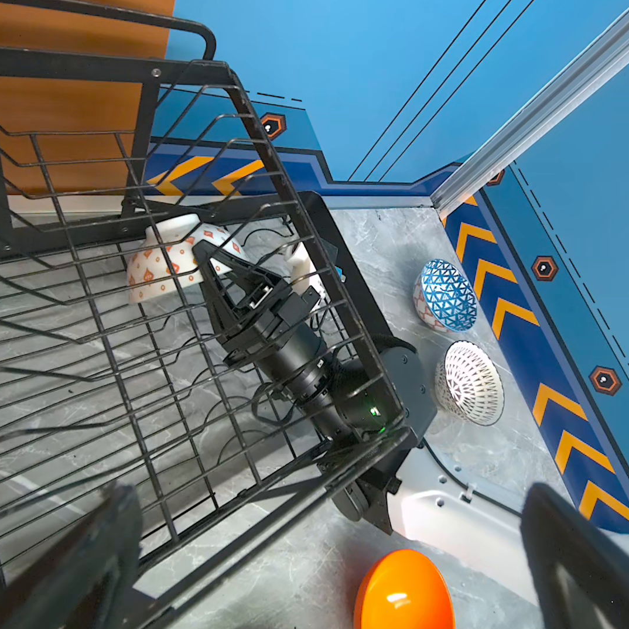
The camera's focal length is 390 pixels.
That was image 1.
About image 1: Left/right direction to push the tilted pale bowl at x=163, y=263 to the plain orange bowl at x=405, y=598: right.
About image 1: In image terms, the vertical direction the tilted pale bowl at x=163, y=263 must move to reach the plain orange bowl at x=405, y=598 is down.
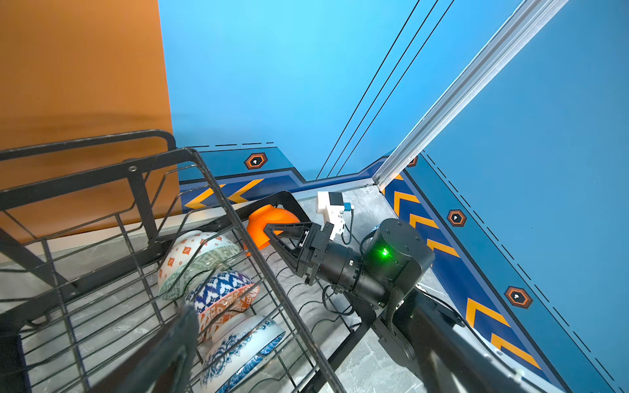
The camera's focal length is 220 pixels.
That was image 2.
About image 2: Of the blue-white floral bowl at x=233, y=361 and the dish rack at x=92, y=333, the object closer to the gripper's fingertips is the blue-white floral bowl.
